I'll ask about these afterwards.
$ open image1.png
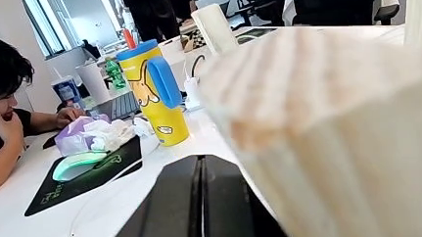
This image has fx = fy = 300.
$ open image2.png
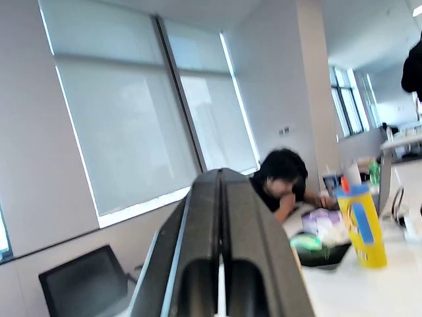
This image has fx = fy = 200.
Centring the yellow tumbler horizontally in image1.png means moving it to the right.
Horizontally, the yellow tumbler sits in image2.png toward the right.
